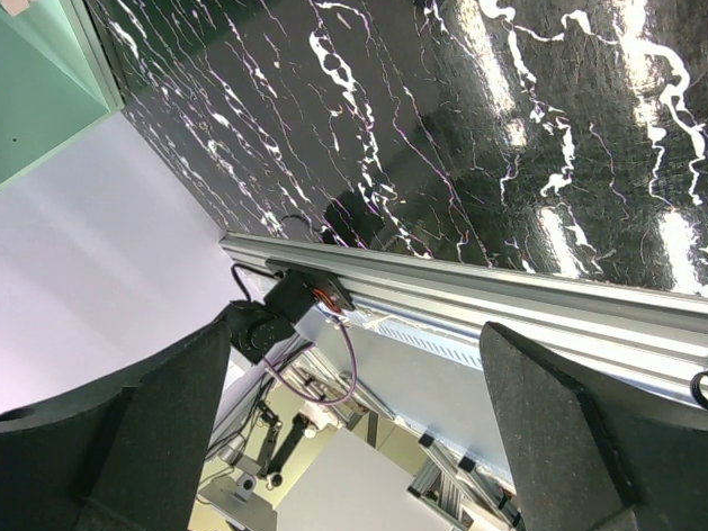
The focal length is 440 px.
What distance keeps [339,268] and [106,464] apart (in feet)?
1.56

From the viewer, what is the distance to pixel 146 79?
1.719 ft

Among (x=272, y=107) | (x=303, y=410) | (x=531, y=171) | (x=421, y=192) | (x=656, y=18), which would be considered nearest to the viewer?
(x=656, y=18)

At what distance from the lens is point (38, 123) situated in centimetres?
60.4

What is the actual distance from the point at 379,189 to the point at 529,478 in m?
0.28

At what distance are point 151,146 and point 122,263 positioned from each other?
224mm

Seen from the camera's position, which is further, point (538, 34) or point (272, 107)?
point (272, 107)

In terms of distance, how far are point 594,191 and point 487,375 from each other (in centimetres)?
14.3

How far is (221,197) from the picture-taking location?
666mm

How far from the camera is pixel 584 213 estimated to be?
244 mm

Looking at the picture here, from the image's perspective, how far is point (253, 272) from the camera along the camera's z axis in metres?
0.85

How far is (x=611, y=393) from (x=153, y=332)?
2.894 feet

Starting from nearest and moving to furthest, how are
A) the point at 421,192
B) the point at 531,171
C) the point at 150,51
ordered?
the point at 531,171
the point at 421,192
the point at 150,51

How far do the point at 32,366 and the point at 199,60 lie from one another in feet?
2.05

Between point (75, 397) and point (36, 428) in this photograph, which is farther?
point (75, 397)

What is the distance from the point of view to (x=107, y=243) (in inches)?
30.54

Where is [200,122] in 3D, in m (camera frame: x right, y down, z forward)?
(-0.176, -0.165, 0.509)

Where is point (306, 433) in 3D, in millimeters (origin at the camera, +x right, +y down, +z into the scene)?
(-170, 606, 1576)

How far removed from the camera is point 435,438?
35.06 inches

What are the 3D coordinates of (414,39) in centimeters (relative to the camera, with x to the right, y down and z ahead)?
(3.3, -12.1, 23.7)

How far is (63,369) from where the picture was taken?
2.499ft

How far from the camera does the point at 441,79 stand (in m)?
0.24

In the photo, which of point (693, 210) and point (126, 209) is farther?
point (126, 209)
